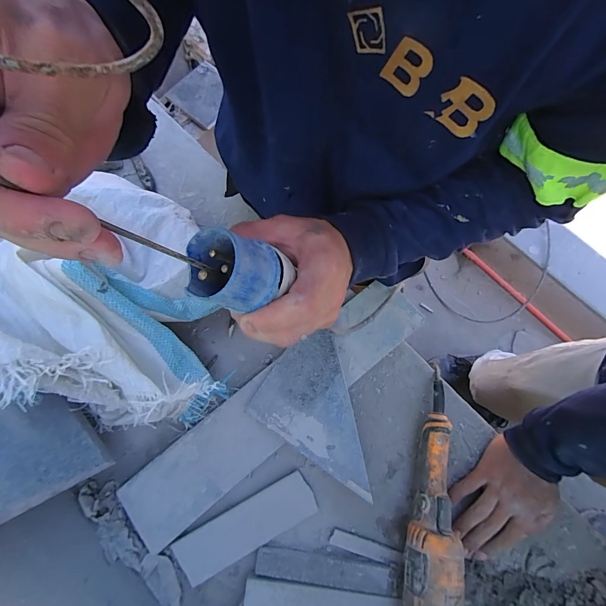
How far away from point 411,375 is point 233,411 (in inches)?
10.23

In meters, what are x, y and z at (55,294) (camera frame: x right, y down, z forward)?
(-0.257, -0.009, 0.344)

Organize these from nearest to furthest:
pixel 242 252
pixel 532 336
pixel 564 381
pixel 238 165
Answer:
pixel 242 252 → pixel 238 165 → pixel 564 381 → pixel 532 336

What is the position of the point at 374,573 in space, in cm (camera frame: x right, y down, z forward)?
(8.9, 33.4, 40.8)

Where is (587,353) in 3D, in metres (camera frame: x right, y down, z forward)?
(0.458, 0.081, 0.533)

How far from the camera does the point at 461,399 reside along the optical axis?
47.4 cm

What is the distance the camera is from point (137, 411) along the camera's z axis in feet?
1.155

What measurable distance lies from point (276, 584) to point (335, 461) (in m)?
0.157

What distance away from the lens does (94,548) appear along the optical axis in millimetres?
396

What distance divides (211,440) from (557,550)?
467 millimetres

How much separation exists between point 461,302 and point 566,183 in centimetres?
110.8

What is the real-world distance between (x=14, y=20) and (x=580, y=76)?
9.72 inches

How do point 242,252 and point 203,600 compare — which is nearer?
point 242,252

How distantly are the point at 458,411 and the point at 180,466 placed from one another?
1.273ft

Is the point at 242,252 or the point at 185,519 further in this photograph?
the point at 185,519

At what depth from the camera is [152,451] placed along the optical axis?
0.458 metres

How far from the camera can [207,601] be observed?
0.412 meters

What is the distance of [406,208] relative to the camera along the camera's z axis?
0.285 meters

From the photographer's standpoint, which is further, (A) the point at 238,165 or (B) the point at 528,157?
(A) the point at 238,165

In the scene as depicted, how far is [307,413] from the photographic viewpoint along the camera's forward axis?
435 mm

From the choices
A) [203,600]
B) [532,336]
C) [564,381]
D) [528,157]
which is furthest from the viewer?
[532,336]

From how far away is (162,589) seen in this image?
1.337 ft

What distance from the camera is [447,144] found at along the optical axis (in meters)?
0.218
